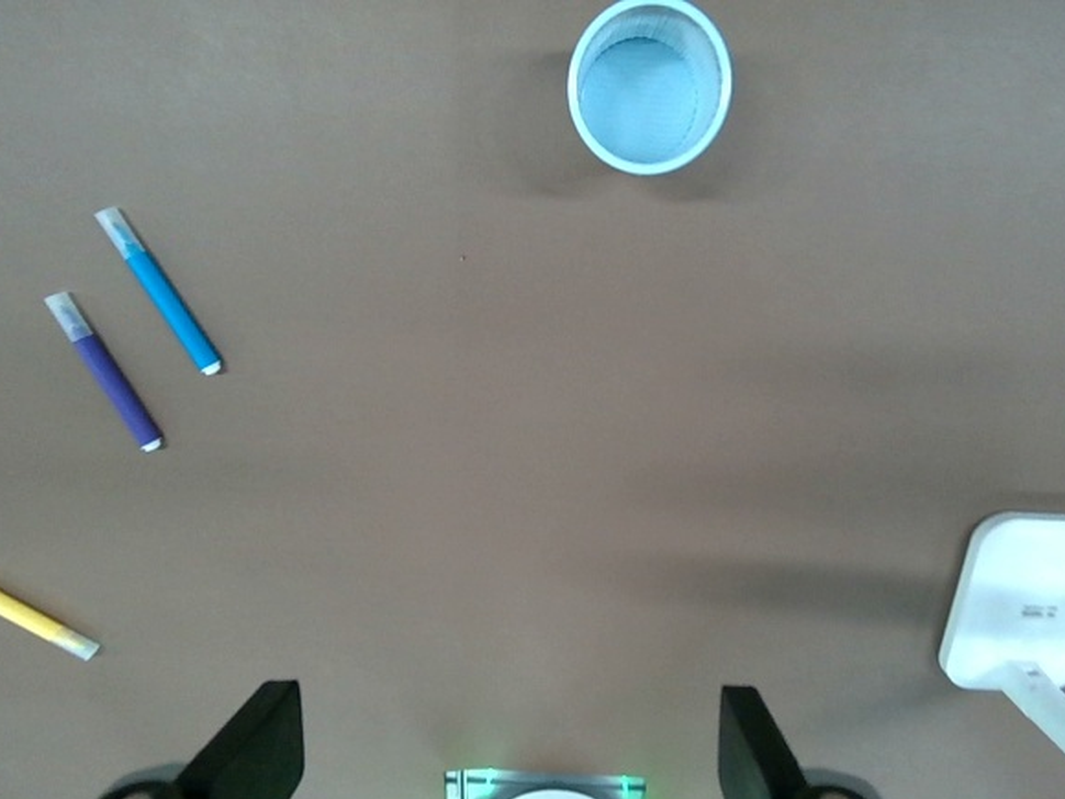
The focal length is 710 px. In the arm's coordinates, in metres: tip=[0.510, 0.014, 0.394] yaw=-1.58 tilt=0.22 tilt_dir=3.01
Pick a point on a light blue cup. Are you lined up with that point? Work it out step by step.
Light blue cup: pixel (649, 87)
Spot straight below the gripper: (560, 350)
Offset right in the picture ≈ 0.061 m
Offset up in the picture ≈ 0.180 m
Picture right, in the arm's axes = (cos(yaw), sin(yaw)) = (cos(-1.58), sin(-1.58)) = (-0.009, -1.000)
Picture up, in the arm's axes = (-sin(yaw), cos(yaw)) = (1.000, -0.009)
Move = offset right × picture right + offset up × picture up = 0.061 × (-0.009, -1.000) + 0.180 × (1.000, -0.009) = (0.179, -0.063) m
New position = tip + move = (0.510, 0.014) + (0.179, -0.063) = (0.689, -0.049) m
Distance to move = √(0.179² + (-0.063)²) = 0.190 m
Lined up (within 0.02 m)? 0.190 ≥ 0.02, so no
